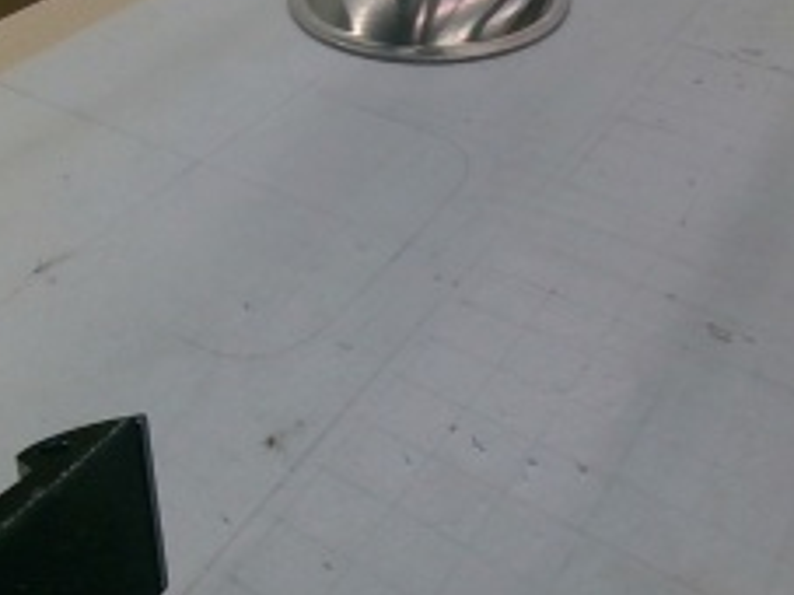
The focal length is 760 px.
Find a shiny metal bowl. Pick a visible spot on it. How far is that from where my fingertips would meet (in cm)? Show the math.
Where the fingertips would meet: at (512, 456), depth ≈ 11.4 cm
Shiny metal bowl: at (390, 22), depth ≈ 38.0 cm
Forward = object depth − fingertip depth = 38.0 − 11.4 = 26.6 cm
Right of the fingertips ≈ -3.9 cm
Down from the fingertips ≈ -20.0 cm
Straight-line distance = √(forward² + right² + down²) = √(26.6² + (-3.9)² + (-20.0)²) = 33.5 cm
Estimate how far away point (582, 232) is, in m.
0.285
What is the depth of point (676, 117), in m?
0.337
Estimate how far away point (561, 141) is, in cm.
32.4
